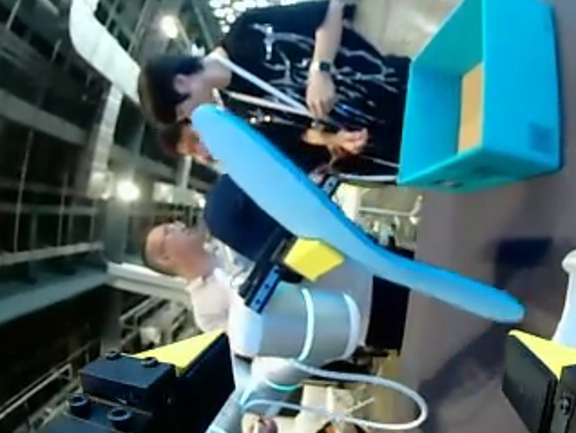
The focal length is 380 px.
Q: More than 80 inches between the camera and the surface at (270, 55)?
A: No
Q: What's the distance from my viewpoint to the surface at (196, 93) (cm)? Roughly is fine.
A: I'd estimate 104 centimeters.
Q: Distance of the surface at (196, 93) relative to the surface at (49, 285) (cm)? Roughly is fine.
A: My estimate is 524 centimeters.
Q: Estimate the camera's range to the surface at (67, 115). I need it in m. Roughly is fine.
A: Somewhere near 4.86 meters.
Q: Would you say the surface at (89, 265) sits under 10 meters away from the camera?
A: Yes
